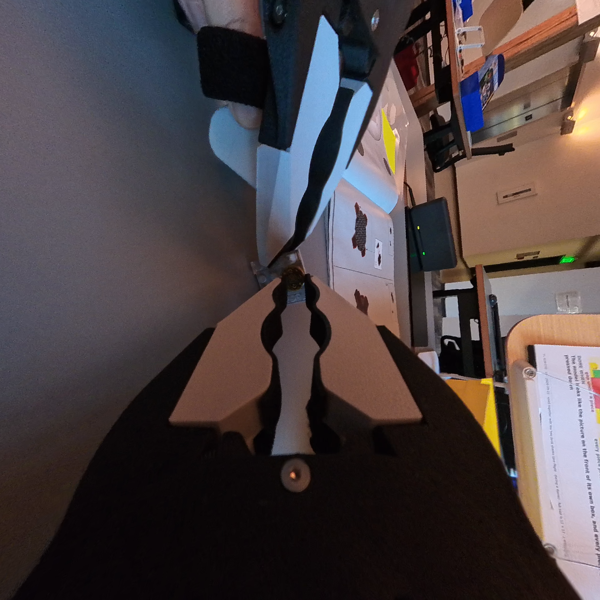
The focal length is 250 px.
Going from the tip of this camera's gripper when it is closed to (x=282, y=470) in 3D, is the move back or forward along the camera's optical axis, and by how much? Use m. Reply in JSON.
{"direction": "back", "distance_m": 0.102}

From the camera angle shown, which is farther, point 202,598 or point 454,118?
point 454,118

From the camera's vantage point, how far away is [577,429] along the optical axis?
0.301 meters

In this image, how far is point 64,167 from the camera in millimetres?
95

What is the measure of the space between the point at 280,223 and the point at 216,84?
0.204 ft

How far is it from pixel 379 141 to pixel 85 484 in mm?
441

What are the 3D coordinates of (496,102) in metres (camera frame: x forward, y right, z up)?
(4.971, 3.884, 3.897)

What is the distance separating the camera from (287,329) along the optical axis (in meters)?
0.184

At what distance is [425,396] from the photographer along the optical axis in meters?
0.070

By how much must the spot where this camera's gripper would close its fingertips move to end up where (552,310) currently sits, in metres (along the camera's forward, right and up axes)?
(3.222, 3.385, -0.149)

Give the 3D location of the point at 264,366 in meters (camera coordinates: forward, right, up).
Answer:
(0.079, -0.011, -0.021)

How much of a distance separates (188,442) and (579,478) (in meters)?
0.456

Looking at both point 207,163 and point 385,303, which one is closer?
point 207,163

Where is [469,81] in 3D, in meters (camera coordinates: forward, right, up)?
(1.697, 1.143, 1.471)

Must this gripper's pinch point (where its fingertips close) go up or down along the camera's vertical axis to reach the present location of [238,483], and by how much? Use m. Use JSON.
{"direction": "down", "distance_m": 0.049}

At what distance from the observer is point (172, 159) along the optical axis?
0.128m

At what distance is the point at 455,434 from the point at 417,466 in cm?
1.4

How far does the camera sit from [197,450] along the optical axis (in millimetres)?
58

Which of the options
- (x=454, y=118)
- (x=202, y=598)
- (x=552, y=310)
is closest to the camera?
(x=202, y=598)

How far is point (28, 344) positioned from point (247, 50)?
5.16 inches

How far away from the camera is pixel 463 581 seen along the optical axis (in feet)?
0.125

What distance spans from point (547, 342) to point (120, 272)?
46.5 cm

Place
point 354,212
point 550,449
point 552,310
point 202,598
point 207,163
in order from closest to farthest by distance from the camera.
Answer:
point 202,598, point 207,163, point 354,212, point 550,449, point 552,310

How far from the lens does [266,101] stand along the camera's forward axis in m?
0.095

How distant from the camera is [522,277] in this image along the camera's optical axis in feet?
11.799

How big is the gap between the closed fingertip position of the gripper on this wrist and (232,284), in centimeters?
3.9
